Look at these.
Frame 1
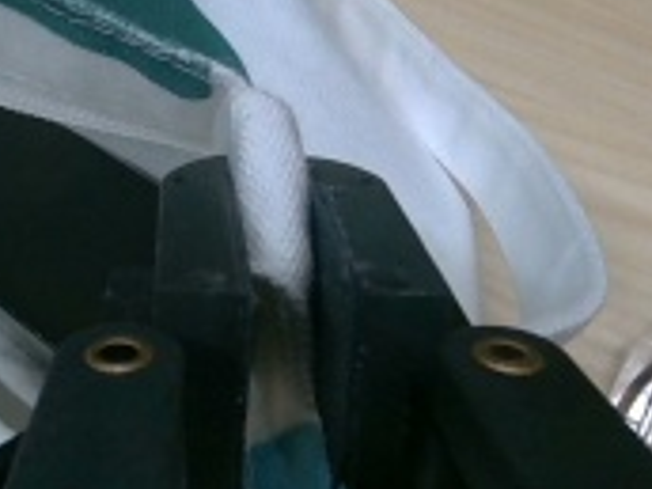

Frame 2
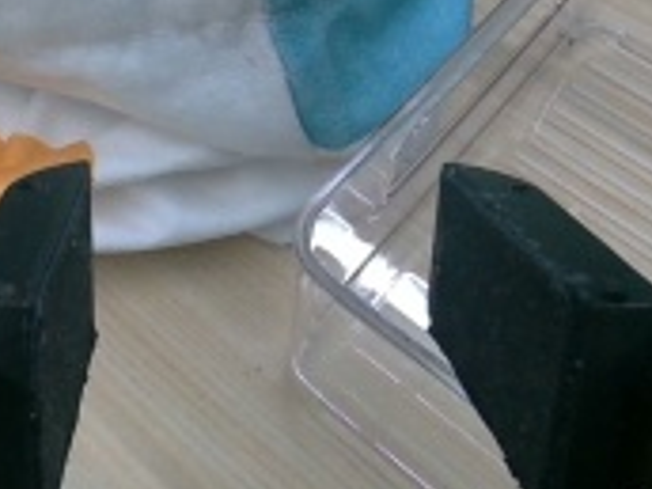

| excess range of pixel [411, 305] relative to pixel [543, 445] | 14.2cm |
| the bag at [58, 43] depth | 16.9cm |
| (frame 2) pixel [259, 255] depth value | 22.6cm |
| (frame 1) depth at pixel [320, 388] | 9.2cm |
